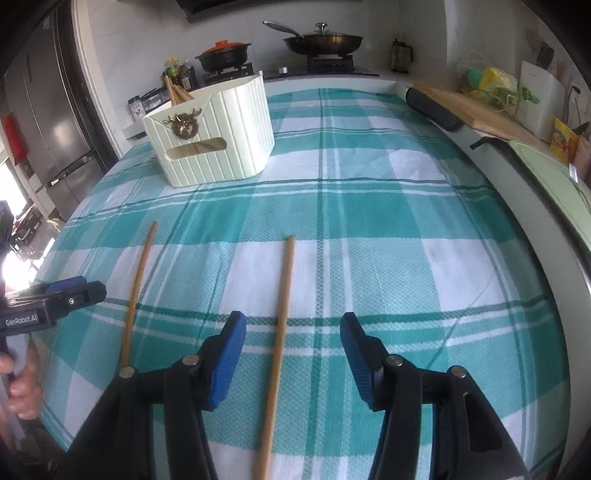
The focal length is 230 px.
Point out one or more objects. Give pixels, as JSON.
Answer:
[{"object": "lidded frying pan", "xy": [323, 40]}, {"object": "orange lid", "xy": [225, 45]}]

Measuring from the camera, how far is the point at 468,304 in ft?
0.47

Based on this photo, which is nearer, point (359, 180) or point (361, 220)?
point (361, 220)

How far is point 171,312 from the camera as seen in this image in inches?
6.95

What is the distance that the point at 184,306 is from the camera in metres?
0.18

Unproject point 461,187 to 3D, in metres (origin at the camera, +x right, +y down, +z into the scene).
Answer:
(0.225, -0.091, 0.230)

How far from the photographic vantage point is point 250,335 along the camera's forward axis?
0.519ft

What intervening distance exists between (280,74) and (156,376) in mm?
881

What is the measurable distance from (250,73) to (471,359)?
3.791 ft

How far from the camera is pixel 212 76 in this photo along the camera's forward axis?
0.71m

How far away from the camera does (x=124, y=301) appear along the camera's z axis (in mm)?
186

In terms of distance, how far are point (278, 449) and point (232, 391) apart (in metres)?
0.05

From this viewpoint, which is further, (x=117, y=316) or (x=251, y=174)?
(x=251, y=174)

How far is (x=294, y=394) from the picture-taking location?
128mm

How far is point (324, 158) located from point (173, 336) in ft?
0.92

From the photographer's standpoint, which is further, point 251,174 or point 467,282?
point 251,174

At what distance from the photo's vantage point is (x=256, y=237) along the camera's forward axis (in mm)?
218

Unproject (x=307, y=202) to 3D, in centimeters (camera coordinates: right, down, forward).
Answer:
(1.7, -5.7, 24.0)
